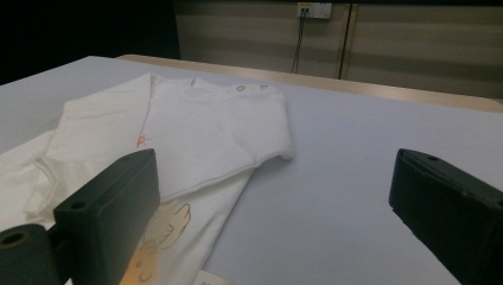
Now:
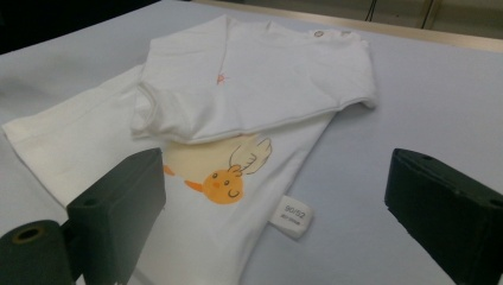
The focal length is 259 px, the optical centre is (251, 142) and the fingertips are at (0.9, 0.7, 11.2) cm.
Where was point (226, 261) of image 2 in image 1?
out of view
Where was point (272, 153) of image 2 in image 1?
[190, 221]
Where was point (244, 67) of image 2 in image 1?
[167, 126]
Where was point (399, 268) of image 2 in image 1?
out of view
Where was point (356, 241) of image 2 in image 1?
out of view
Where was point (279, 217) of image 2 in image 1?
out of view
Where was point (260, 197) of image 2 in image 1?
[174, 276]
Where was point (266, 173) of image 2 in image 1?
[183, 246]
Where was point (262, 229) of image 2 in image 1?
out of view
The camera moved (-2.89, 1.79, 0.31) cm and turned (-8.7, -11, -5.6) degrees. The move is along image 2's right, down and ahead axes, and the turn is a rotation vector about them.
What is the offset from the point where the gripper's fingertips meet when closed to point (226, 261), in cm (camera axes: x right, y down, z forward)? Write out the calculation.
Same point in image 1: out of view, so can't triangulate
Depth by eye ≈ 14.8 cm
Right of the camera = (x - centre x) * depth / focal length = (226 - 251) * 14.8 / 259 = -1.4 cm
Down from the camera = (y - centre y) * depth / focal length = (261 - 142) * 14.8 / 259 = 6.8 cm
From the fingertips = (right, down, depth) - fingertips = (-1.4, 6.8, 14.8) - (0.9, 0.7, 11.2) = (-2.3, 6.1, 3.6) cm
Between the fingers? no
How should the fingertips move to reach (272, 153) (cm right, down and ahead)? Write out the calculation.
Same point in image 1: (190, 221)
Lens distortion: small
With the camera's turn undone = (190, 221) rotated by (8.7, 11, 5.6) degrees = (237, 174)
Shift in x = 237 - 272 = -35 px
Pixels from centre = 237 - 251 = -14 px
Depth = (focal length * move right - pixels from centre * move ahead) / shift = (259 * (-2.89) - (-14) * 0.31) / (-35) = (-748.51 - (-4.34)) / (-35) = -744.17 / (-35) = 21.3 cm
Right of the camera = (x - centre x) * depth / focal length = (272 - 251) * 21.3 / 259 = 1.7 cm
Down from the camera = (y - centre y) * depth / focal length = (153 - 142) * 21.3 / 259 = 0.9 cm
From the fingertips = (right, down, depth) - fingertips = (1.7, 0.9, 21.3) - (0.9, 0.7, 11.2) = (0.8, 0.2, 10.1) cm
Between the fingers? no
